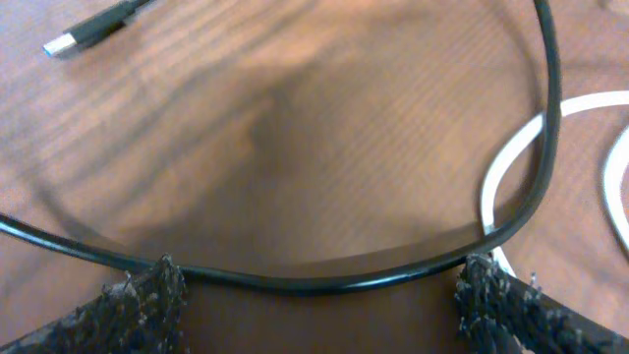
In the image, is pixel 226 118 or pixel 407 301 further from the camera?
pixel 226 118

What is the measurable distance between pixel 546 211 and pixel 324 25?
0.126m

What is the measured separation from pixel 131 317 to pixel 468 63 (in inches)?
6.38

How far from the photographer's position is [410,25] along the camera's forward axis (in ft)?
0.519

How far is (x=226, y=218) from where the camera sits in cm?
11.3

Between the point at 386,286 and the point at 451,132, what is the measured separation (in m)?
0.068

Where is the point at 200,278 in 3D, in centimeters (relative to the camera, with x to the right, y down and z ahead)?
(-3.6, 3.4, 10.4)

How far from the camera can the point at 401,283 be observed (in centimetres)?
10.2

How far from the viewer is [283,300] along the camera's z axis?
0.332ft

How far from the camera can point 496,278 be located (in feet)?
0.274

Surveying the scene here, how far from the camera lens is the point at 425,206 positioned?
0.115m

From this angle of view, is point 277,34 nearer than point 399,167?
No

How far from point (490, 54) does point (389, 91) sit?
55 mm

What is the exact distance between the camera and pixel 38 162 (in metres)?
0.124

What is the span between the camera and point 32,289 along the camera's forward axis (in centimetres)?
10.3

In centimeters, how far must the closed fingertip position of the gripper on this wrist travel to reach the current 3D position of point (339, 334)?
1.6

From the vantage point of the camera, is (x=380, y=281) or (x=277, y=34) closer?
(x=380, y=281)

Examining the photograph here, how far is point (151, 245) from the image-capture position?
10.9 cm

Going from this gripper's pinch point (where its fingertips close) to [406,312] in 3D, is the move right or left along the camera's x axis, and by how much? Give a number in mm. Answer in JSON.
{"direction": "right", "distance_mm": 30}

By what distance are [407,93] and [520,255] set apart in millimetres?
76

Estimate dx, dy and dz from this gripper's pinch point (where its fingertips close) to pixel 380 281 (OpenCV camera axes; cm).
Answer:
(2.2, -0.2, 0.5)

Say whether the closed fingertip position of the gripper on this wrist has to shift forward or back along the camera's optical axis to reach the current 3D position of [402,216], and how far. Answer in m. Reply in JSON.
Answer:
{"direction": "forward", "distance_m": 0.018}

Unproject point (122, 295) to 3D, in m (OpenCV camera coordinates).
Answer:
(-0.048, 0.031, 0.081)

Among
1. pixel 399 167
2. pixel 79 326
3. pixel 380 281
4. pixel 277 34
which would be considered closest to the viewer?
pixel 79 326

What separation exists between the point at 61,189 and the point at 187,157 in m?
0.047

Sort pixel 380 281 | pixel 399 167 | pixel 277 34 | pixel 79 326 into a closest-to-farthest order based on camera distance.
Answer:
pixel 79 326, pixel 380 281, pixel 399 167, pixel 277 34

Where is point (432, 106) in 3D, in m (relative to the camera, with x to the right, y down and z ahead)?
(0.052, -0.029, 0.135)
